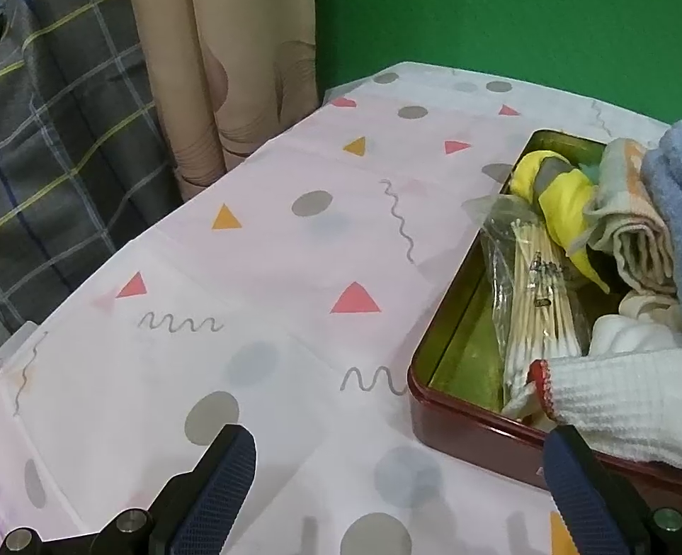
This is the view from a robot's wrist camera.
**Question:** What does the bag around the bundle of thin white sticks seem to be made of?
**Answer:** It seems to be made of clear plastic.

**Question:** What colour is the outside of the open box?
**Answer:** The outside of the box is dark reddish brown.

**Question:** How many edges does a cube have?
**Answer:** A cube has twelve edges.

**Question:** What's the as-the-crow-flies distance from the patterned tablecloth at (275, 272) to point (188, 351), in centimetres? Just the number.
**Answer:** 7.6

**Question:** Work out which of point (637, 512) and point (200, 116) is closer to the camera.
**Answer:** point (637, 512)

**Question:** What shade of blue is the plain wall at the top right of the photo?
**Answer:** It isn't blue; it's green.

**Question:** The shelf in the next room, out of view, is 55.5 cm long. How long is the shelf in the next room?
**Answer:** The shelf in the next room is 55.5 cm long.

